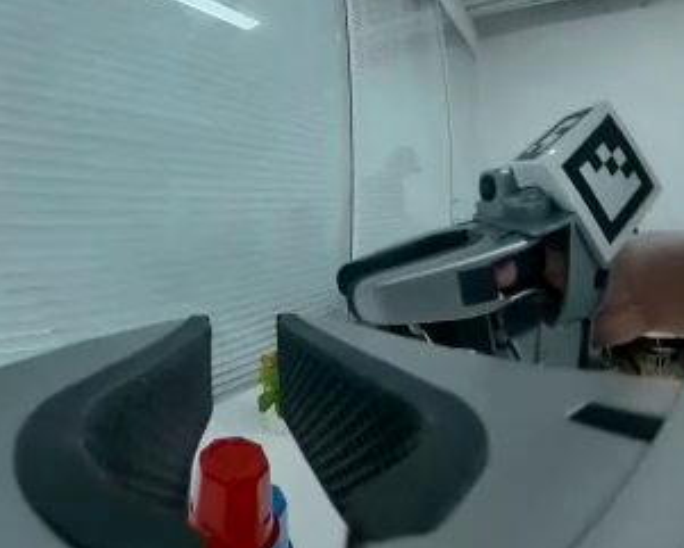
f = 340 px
distance camera to the surface at <235, 21> - 0.52 meters
distance camera to the surface at <196, 101> - 0.50 meters
distance camera to the surface at <296, 183> - 0.76 meters
